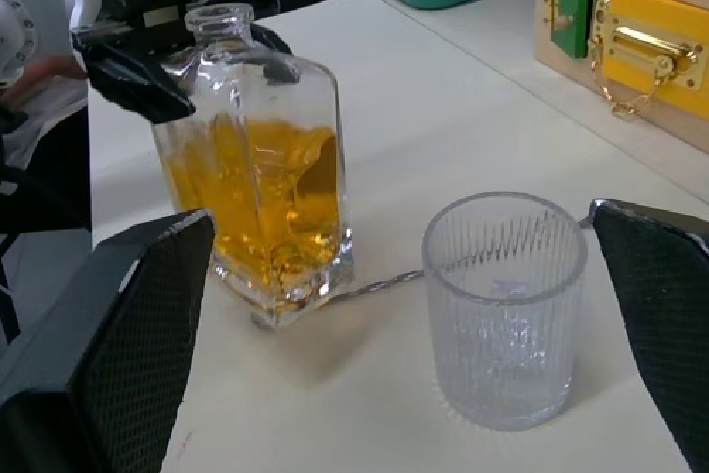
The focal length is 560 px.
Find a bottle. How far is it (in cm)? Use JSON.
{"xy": [256, 158], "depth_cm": 24.2}
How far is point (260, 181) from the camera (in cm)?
24.6
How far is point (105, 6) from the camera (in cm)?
28.2
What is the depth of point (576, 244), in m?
0.22
